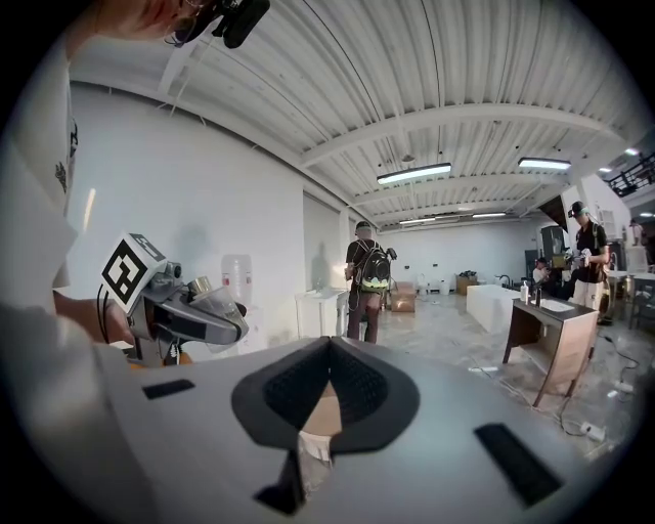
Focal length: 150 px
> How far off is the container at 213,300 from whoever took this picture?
approx. 0.16m
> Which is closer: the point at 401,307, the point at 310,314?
the point at 310,314
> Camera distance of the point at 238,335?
approx. 0.16m
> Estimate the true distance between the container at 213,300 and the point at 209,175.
approx. 1.80m
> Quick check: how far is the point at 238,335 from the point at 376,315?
approx. 1.95m
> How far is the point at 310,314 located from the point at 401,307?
approx. 2.71m
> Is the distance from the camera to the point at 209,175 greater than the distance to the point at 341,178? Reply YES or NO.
NO
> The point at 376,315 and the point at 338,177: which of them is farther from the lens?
the point at 338,177
